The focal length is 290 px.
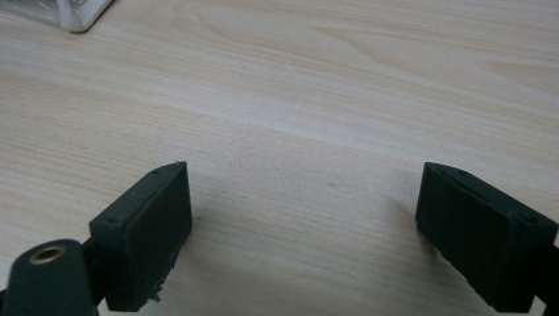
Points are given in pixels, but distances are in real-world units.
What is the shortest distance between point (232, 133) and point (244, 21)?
73 millimetres

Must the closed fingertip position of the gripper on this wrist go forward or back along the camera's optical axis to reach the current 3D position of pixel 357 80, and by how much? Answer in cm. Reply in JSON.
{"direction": "forward", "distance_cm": 2.2}

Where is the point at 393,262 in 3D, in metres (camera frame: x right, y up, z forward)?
(0.038, -0.035, 0.096)

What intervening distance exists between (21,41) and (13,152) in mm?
71

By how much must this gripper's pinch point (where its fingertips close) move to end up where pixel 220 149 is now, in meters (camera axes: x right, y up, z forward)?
(-0.032, 0.010, 0.004)

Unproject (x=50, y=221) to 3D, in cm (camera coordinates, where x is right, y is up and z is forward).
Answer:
(-8.1, -2.3, 10.1)

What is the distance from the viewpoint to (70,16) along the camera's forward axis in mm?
154

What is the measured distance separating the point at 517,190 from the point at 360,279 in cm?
7.2

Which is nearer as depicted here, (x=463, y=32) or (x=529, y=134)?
(x=529, y=134)

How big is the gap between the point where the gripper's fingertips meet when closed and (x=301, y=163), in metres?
0.004

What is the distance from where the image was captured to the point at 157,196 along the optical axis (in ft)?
0.226

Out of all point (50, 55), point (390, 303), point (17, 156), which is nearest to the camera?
point (390, 303)

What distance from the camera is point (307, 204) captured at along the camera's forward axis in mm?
105

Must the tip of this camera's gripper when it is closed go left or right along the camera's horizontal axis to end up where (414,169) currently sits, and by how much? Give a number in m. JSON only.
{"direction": "right", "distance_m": 0.045}

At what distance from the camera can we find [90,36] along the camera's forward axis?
5.89 inches

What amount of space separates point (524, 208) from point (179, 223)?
0.082 metres

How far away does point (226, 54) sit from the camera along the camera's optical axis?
5.64 inches

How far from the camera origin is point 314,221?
102 millimetres

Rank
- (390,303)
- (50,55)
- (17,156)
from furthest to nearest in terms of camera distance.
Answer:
(50,55)
(17,156)
(390,303)

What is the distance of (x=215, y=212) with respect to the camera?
0.340ft

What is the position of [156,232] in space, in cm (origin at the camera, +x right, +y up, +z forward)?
(-2.9, -1.8, 6.8)

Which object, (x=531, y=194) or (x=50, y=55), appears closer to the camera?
(x=531, y=194)

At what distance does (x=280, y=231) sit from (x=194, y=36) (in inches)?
4.39

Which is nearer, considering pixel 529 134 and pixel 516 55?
pixel 529 134

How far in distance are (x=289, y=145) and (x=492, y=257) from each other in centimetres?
7.5

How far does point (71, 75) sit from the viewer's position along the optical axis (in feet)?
0.445

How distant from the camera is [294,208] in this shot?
0.343 ft
